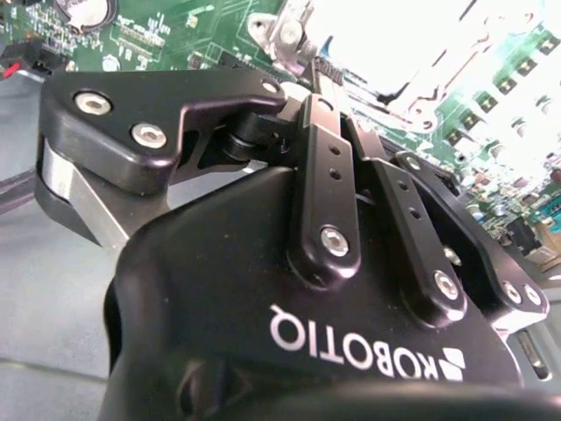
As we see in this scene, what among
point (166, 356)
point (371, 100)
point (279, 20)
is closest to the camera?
point (166, 356)

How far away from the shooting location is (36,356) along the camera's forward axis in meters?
0.09

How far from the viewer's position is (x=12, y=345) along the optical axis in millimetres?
88

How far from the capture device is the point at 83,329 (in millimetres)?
99

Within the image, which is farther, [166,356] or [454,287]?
[454,287]

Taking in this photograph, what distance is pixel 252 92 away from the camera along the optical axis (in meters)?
0.10

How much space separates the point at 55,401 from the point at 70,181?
0.06 m

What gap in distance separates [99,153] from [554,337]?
21.3cm

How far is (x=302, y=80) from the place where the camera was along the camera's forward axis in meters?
0.14

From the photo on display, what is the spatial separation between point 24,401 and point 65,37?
0.14 metres

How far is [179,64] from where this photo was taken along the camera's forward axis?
0.16 metres

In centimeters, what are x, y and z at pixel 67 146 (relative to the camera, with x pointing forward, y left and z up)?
(6.8, 4.2, 1.2)

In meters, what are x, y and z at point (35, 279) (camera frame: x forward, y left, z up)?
(0.101, 0.072, -0.020)

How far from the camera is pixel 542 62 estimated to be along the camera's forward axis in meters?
0.15

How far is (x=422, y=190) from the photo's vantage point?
0.340ft

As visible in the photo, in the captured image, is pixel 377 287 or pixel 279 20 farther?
pixel 279 20

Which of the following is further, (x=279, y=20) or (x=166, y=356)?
(x=279, y=20)

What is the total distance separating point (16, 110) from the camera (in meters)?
0.14

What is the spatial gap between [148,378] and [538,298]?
92 millimetres

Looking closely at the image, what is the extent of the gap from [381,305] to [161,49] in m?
0.14

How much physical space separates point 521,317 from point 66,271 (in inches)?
4.94

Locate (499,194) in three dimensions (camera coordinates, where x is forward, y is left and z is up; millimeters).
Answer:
(205, -130, 9)

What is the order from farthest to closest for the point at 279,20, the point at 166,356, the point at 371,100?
1. the point at 371,100
2. the point at 279,20
3. the point at 166,356
